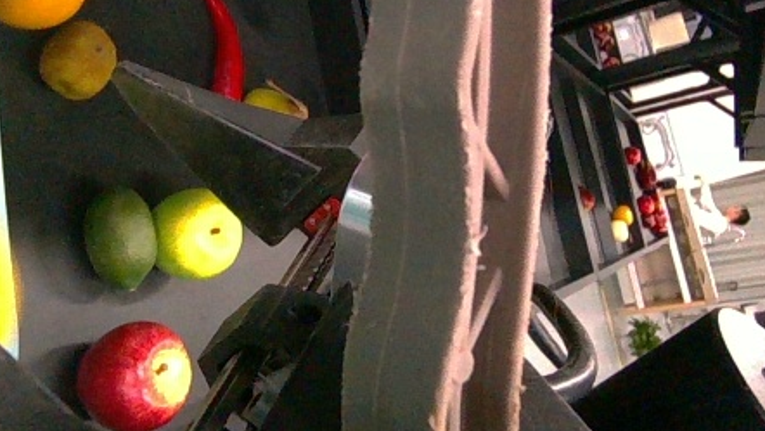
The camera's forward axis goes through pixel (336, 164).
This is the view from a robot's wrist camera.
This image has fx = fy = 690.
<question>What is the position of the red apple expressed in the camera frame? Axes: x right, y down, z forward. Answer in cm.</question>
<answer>[-14.0, 15.1, 48.7]</answer>
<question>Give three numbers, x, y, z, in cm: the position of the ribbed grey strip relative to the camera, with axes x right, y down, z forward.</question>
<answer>[0.9, 0.1, 6.4]</answer>
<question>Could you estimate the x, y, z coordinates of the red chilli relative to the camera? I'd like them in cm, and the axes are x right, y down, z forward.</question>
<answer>[-11.9, -12.9, 74.9]</answer>
